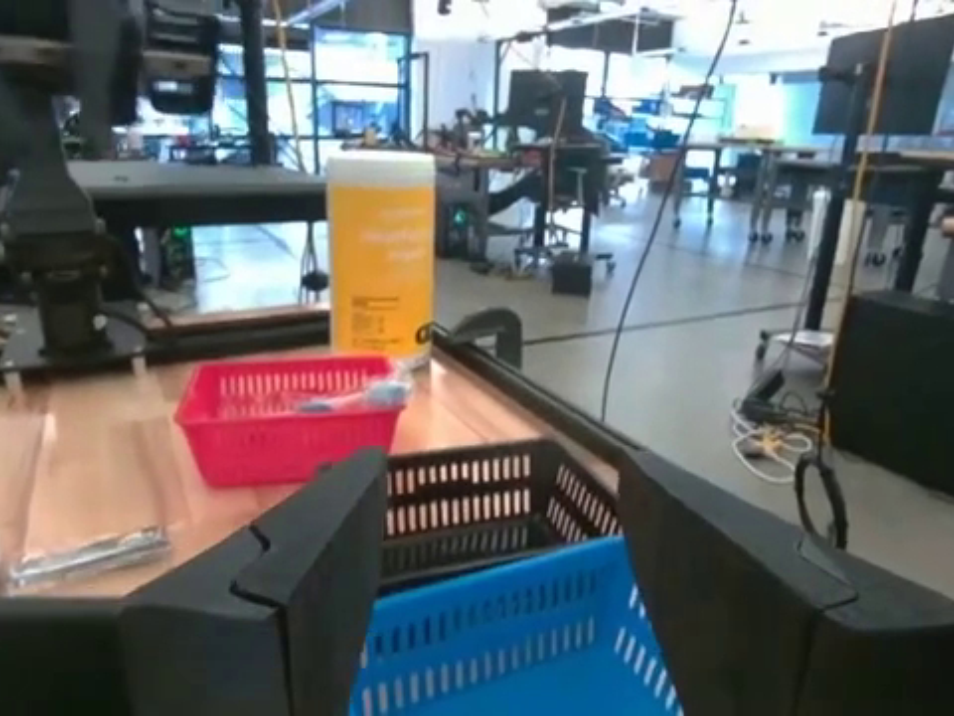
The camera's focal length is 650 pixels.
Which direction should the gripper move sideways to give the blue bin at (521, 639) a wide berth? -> left
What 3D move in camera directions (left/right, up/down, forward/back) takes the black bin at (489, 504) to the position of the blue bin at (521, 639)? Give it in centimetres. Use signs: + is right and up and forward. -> [0.8, -3.4, -12.6]
